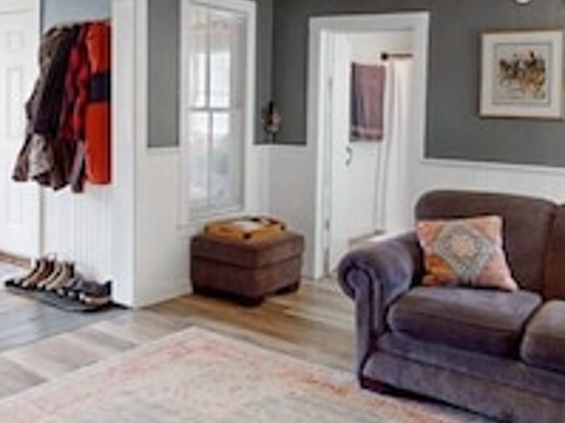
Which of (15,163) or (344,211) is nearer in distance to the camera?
(15,163)

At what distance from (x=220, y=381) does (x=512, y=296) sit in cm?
142

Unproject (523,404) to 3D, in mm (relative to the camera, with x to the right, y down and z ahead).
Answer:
(957, 749, 3062)

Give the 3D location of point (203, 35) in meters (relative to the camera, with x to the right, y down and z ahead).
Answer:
(-0.62, -1.34, 4.98)

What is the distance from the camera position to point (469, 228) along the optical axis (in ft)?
11.7

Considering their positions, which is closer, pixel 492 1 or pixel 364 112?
pixel 492 1

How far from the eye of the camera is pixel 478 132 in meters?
4.96

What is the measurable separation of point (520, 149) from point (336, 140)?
1.42 m

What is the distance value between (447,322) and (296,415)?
2.52 ft

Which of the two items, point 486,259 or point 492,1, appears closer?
point 486,259

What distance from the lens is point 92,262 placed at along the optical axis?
15.8 feet

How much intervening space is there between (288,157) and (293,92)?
54 cm

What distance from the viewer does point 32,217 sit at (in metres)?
5.26

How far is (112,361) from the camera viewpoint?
3599 mm

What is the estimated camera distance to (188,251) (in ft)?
16.2

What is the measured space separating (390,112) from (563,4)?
2.53m

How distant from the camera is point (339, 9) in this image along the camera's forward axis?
17.4 feet

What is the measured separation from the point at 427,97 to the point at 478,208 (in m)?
1.59

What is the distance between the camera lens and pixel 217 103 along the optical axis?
5208 millimetres

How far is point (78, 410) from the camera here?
3054 mm

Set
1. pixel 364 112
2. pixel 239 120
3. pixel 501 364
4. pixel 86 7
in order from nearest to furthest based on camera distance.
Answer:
pixel 501 364, pixel 86 7, pixel 239 120, pixel 364 112

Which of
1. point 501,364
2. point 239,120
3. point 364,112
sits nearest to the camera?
point 501,364

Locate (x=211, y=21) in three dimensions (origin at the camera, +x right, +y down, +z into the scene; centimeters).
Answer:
(-56, -148, 506)
